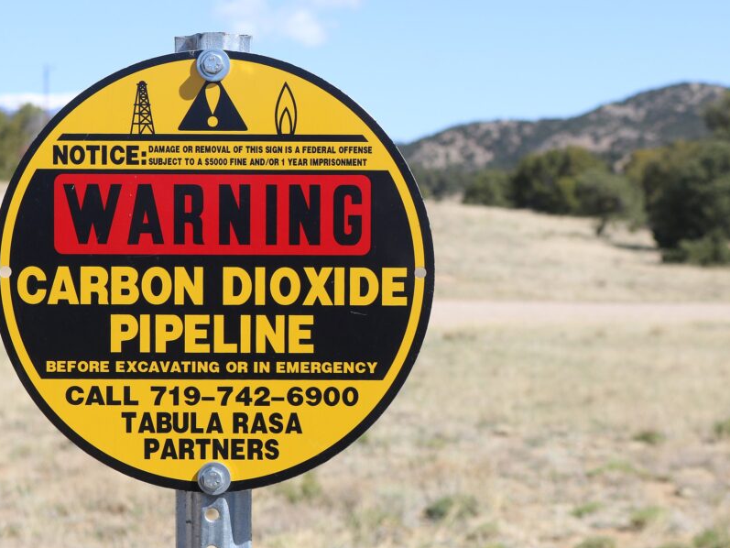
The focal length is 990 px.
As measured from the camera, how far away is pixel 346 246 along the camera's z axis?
64.6 inches

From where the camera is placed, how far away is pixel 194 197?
164cm

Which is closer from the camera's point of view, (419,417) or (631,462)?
(631,462)

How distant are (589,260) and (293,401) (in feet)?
145

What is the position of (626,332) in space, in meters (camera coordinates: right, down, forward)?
(5.53, 1.23, 20.92)

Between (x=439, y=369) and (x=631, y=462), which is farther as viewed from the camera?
(x=439, y=369)

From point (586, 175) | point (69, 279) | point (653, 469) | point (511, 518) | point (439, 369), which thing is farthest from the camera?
point (586, 175)

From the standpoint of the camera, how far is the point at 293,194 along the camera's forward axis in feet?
5.42

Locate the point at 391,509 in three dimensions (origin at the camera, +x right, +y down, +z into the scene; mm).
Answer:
(156, 1386, 5821)

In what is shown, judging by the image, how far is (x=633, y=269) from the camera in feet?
139

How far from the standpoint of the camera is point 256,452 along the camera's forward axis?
1.65 meters

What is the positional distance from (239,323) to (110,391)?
0.24 meters

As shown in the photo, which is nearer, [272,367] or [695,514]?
[272,367]

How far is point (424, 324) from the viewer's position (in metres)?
1.67

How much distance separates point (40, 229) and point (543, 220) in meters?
64.3

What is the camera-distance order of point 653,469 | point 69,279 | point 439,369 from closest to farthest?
point 69,279, point 653,469, point 439,369

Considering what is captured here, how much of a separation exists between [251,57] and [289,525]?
424 centimetres

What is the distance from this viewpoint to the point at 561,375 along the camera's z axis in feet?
44.1

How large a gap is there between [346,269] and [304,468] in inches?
13.5

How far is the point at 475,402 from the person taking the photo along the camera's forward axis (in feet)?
35.9

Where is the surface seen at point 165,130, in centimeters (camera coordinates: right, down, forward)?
(-33, -24, 165)

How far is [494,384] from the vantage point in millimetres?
12451

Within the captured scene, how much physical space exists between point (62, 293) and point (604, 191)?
66.8m
